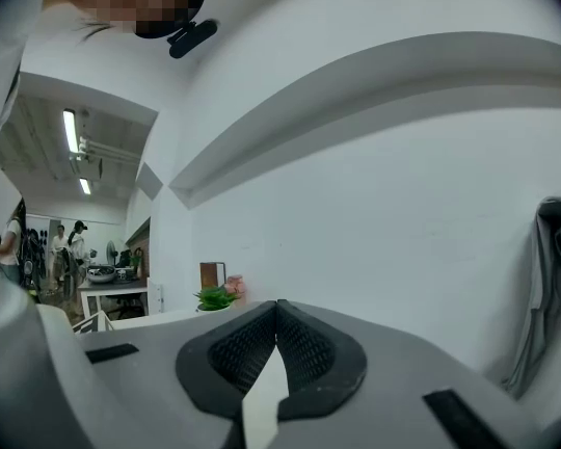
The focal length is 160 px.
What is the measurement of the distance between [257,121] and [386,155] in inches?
17.18

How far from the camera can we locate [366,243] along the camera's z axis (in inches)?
14.82

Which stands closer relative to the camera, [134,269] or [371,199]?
[371,199]

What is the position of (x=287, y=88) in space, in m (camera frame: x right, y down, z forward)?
(0.021, -0.398, 0.377)

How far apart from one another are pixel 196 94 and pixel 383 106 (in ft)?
4.012

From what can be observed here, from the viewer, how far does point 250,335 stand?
8.2cm

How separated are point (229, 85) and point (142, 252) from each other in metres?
2.758

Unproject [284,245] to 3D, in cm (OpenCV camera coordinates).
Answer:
(1.2, 7.1, 52.0)

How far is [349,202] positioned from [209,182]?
0.768 meters

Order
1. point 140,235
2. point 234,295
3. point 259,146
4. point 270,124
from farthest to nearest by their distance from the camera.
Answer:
1. point 140,235
2. point 259,146
3. point 270,124
4. point 234,295

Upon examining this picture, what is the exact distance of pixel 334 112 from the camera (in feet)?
1.478

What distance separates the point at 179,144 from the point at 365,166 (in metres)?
1.079

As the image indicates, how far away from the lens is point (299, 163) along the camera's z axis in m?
0.513

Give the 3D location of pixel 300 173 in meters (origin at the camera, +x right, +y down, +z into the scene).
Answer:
(0.068, -0.171, 0.506)

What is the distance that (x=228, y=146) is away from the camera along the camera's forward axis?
0.617 meters

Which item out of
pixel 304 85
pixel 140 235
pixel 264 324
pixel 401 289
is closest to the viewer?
pixel 264 324

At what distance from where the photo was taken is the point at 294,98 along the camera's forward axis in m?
0.413

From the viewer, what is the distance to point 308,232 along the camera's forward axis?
0.475 meters

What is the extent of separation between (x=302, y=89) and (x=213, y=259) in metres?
0.801

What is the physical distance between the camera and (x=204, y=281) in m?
0.700

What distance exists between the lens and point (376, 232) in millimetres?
365

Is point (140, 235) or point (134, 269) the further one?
point (140, 235)

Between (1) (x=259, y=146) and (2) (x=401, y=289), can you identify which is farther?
(1) (x=259, y=146)
